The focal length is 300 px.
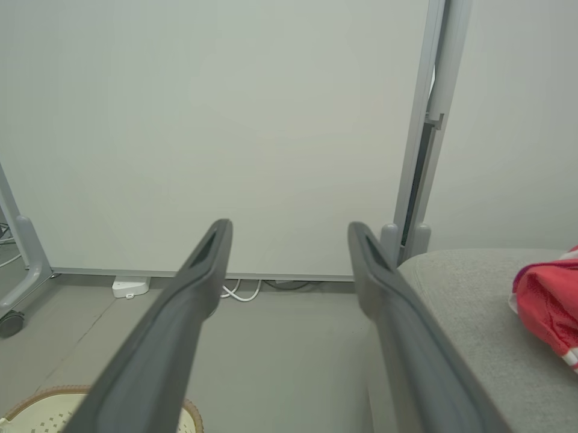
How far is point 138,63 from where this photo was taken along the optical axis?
58.0 cm

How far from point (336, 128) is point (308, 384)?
53.4cm

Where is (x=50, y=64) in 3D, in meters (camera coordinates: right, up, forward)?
(-0.491, 0.314, 0.586)

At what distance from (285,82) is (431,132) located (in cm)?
32.0

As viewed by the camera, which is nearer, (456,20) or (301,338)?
(456,20)

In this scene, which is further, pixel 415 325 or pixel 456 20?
pixel 456 20

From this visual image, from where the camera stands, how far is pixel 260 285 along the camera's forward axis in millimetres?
873

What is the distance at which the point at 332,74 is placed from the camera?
57.3 centimetres

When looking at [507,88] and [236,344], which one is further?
[236,344]

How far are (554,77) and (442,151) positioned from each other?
0.243 meters

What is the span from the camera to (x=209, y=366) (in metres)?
0.642

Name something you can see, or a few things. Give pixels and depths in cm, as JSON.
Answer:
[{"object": "seat", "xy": [469, 306], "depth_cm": 31.6}]

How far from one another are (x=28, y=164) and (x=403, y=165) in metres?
0.877

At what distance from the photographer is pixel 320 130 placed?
2.041 feet

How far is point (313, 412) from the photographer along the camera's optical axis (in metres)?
0.553

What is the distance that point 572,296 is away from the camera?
202 millimetres

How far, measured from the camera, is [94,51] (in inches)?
22.54

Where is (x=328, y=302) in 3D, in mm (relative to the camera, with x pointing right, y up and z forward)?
(107, -237, 813)
